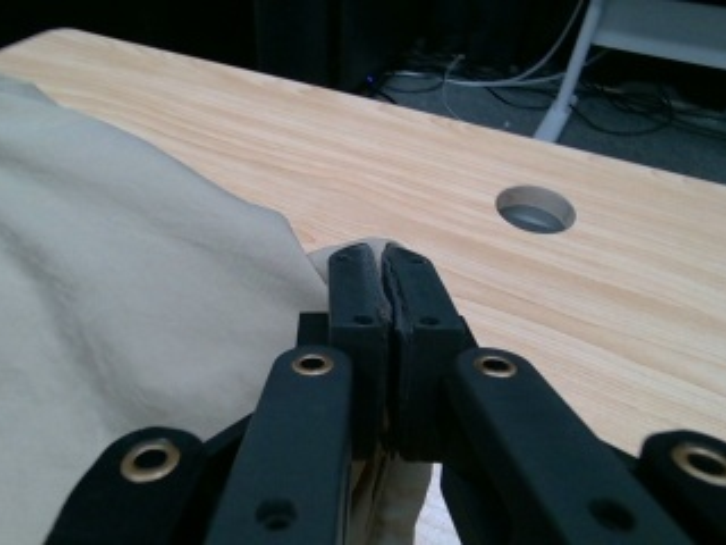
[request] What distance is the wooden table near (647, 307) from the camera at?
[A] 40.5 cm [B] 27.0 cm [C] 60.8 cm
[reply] B
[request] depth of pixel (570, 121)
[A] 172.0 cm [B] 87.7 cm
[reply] A
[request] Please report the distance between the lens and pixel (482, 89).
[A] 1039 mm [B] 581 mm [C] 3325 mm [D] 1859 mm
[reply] D
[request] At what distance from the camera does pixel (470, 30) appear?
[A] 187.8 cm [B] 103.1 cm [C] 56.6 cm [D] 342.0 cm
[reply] A
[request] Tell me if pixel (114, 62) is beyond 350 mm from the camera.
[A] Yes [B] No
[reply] A
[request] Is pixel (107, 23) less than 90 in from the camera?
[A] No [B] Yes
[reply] B
